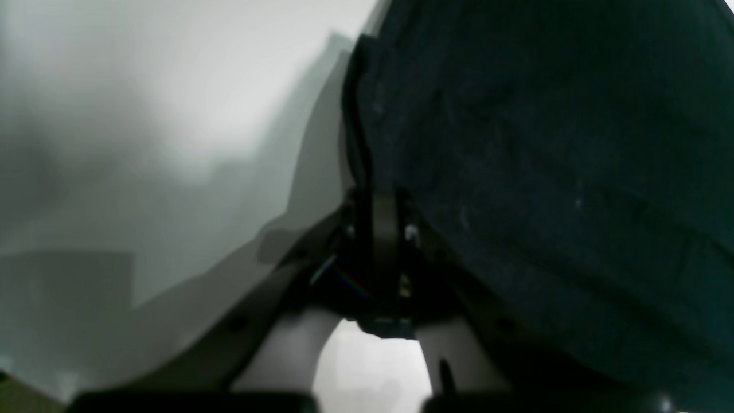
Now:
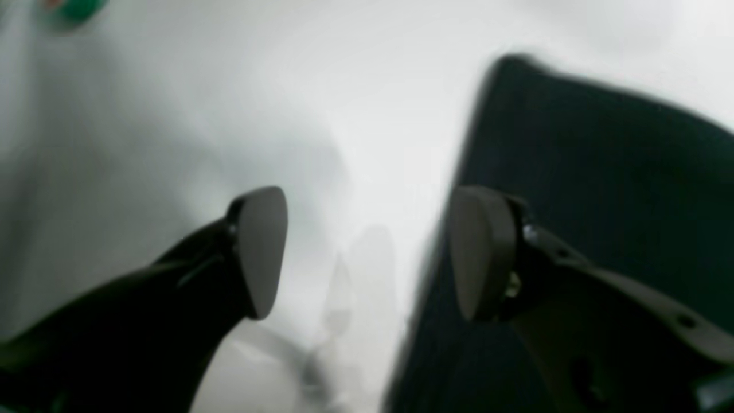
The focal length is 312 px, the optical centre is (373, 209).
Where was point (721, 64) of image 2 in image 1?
out of view
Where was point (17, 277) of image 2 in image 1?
out of view
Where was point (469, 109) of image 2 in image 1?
out of view
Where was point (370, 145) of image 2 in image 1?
out of view
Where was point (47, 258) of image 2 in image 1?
out of view
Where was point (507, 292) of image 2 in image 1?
on the gripper
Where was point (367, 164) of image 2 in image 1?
out of view
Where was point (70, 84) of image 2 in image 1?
out of view
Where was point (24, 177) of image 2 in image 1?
out of view
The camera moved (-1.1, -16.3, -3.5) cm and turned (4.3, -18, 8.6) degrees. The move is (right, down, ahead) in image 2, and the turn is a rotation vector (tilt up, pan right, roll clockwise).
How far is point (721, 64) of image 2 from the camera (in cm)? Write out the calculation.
Match in image 1: out of view, so can't triangulate
Estimated depth ≈ 18.8 cm
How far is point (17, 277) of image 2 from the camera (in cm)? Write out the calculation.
Match in image 1: out of view, so can't triangulate
Estimated depth ≈ 18.9 cm
